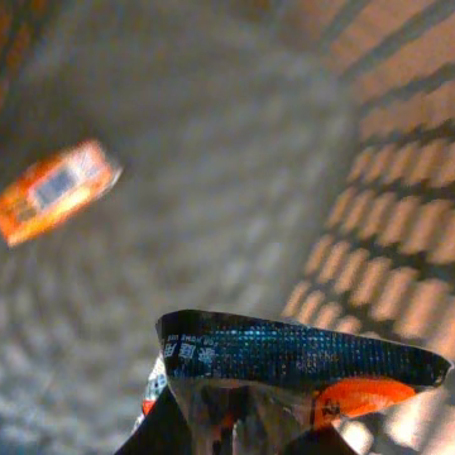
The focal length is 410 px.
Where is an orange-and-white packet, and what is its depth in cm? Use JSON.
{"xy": [63, 182], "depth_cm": 23.8}
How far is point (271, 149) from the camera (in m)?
0.295
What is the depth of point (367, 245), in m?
0.236
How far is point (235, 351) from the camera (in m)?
0.076
